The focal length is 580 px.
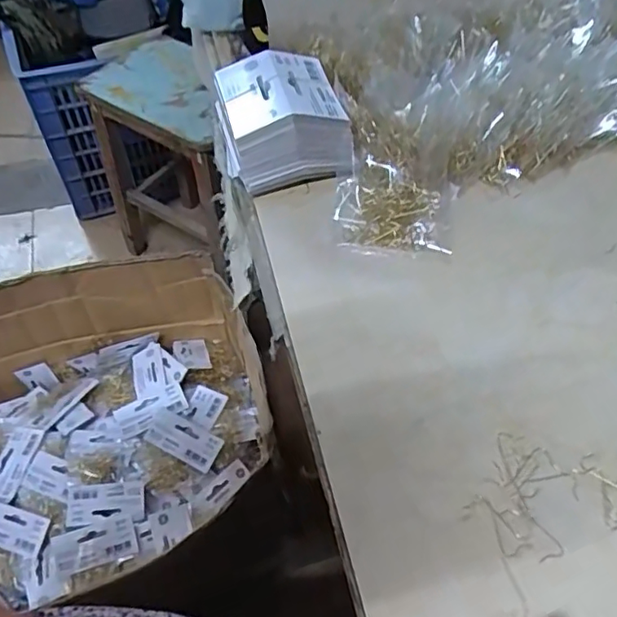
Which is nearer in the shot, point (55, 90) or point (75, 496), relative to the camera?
point (75, 496)

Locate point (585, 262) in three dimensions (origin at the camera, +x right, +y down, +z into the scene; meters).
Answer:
(0.221, -0.037, 0.461)

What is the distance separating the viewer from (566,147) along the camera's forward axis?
0.51m

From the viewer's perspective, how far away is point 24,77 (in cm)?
124.2

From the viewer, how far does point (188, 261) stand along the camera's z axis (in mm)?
831

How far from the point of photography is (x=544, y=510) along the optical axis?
1.110 feet

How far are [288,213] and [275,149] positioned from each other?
53mm

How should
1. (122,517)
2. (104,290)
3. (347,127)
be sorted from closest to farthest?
1. (347,127)
2. (122,517)
3. (104,290)

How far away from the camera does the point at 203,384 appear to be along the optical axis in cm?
86.7

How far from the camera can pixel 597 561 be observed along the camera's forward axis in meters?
0.32

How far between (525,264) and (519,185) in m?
0.09

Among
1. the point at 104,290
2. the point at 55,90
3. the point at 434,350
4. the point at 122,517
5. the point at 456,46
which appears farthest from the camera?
the point at 55,90

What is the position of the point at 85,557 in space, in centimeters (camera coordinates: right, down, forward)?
(-28.1, 31.5, 73.5)

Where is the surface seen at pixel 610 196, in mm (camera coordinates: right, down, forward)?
(266, -98, 508)

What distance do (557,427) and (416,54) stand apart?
1.193ft

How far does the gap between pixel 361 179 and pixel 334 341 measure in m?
0.14

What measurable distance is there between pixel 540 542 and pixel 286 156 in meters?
0.34

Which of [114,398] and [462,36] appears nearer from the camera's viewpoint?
[462,36]

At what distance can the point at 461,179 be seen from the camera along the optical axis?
1.630ft

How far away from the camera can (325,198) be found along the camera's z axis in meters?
0.48

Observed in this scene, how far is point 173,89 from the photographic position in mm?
1090

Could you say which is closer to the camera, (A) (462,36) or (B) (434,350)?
(B) (434,350)

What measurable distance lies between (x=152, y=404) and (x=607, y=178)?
640 mm
